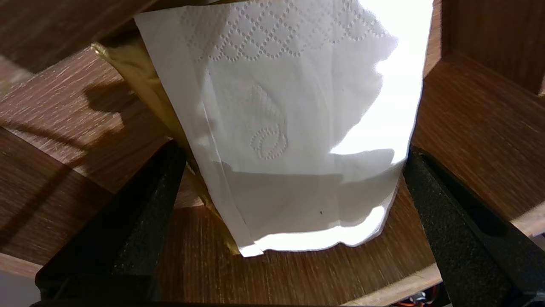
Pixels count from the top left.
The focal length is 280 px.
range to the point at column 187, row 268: 0.197 m
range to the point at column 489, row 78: 0.156 m
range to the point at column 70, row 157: 0.178 m
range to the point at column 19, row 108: 0.151 m
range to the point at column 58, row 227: 0.159 m
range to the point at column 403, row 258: 0.159 m
